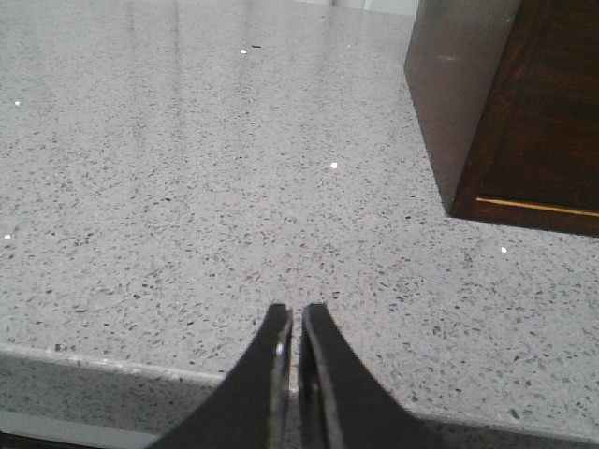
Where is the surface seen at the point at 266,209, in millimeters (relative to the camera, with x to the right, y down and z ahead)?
(-18, 3, 241)

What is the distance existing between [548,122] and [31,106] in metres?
0.312

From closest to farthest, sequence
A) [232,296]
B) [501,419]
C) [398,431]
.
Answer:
[398,431] → [501,419] → [232,296]

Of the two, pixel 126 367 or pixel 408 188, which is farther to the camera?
pixel 408 188

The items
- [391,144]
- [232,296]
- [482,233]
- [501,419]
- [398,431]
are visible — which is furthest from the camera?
[391,144]

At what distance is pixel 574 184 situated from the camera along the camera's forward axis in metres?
0.235

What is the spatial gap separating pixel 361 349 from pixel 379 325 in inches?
0.55

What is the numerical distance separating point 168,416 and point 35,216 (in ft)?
0.386

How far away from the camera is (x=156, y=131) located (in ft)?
0.980

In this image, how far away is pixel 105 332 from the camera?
172 mm

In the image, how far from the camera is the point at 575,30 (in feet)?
0.664

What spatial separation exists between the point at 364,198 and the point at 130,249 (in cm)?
12.6

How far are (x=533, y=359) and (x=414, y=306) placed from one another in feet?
0.158

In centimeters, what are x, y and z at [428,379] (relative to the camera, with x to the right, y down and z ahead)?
(4.6, 6.4, 16.8)

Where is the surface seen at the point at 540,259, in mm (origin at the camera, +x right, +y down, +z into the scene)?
(118, 28, 228)

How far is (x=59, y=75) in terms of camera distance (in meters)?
0.355

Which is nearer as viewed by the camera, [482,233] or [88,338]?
[88,338]

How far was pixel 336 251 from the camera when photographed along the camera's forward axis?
0.220 meters

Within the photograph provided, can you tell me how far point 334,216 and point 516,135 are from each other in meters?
0.098

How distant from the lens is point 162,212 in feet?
0.758

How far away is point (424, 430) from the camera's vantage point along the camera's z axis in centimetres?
6.3

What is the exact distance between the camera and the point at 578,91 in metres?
0.213

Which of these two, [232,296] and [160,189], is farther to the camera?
[160,189]
